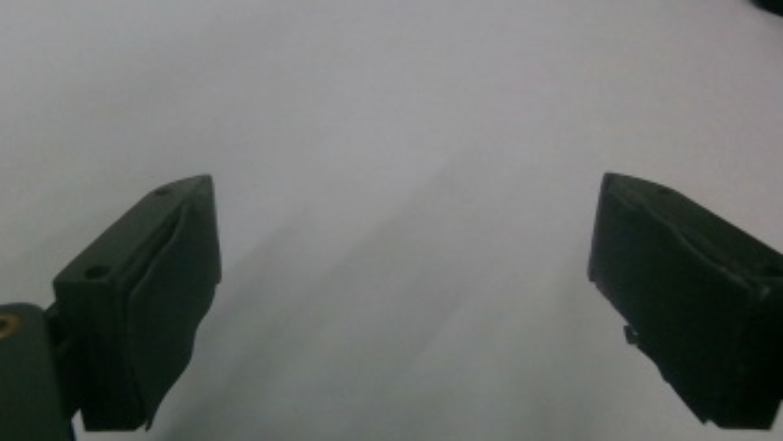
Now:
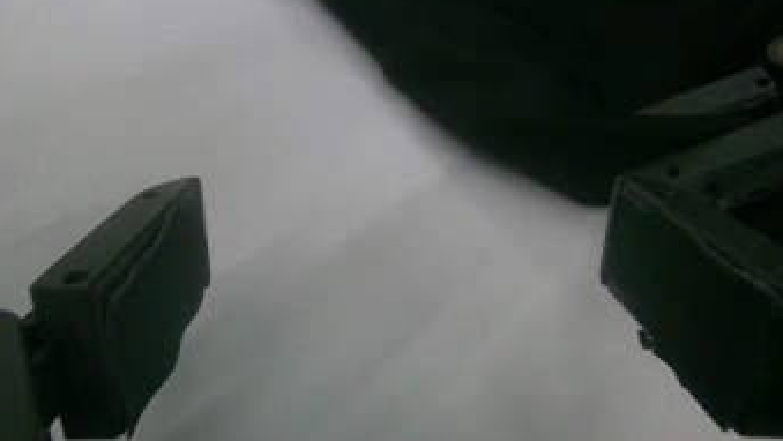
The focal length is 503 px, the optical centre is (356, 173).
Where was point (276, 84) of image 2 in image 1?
[192, 106]
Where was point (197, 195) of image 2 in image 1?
on the gripper
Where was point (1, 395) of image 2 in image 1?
on the gripper
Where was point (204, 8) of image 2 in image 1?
[109, 29]
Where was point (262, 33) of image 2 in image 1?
[175, 51]
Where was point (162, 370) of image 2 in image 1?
on the gripper
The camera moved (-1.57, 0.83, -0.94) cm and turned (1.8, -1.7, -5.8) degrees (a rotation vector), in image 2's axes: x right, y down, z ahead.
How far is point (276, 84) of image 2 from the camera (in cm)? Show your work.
Same point in image 1: (192, 106)
Lens distortion: small
Corrected for the turn = (192, 106) rotated by (-1.8, 1.7, 5.8) degrees = (216, 107)
Shift in x = 216 - 276 = -60 px
Pixels from centre = 216 - 356 = -140 px
Depth = (focal length * move right - pixels from centre * move ahead) / shift = (503 * (-1.57) - (-140) * (-0.94)) / (-60) = (-789.71 - 131.6) / (-60) = -921.31 / (-60) = 15.4 cm
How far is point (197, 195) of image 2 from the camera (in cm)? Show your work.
Same point in image 1: it moves with the camera, so can't triangulate
Estimated depth: about 9.0 cm
